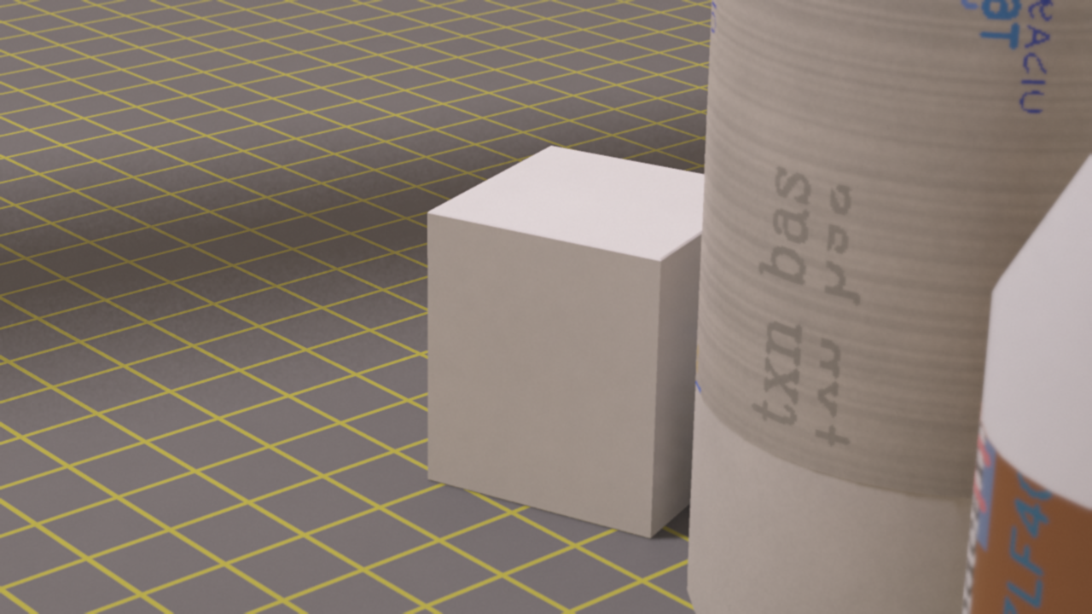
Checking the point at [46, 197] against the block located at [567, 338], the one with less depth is the block located at [567, 338].
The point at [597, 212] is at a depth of 0.442 m.
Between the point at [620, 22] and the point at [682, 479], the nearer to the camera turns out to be the point at [682, 479].
